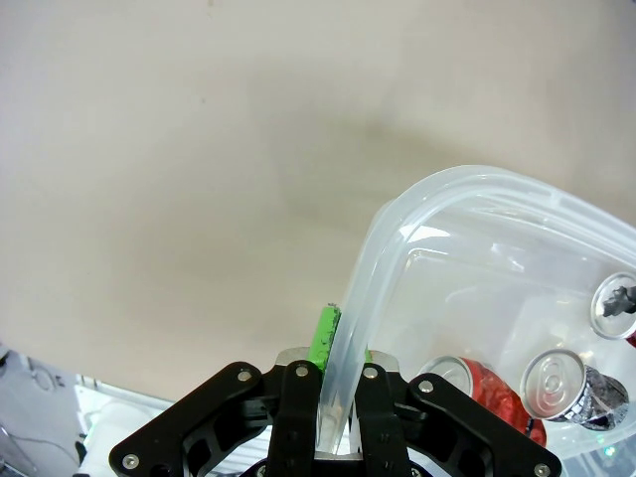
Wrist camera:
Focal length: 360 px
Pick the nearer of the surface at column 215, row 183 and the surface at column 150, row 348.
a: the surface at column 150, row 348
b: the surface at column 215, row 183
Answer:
b
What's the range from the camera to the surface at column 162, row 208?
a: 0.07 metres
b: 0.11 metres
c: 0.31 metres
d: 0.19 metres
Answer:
c
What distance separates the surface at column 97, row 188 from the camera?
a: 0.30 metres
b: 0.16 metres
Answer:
a
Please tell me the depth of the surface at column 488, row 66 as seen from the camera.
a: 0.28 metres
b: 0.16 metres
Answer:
a
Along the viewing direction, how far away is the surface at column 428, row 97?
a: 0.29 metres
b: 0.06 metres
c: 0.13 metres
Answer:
a
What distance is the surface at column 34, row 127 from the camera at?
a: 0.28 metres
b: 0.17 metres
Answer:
a
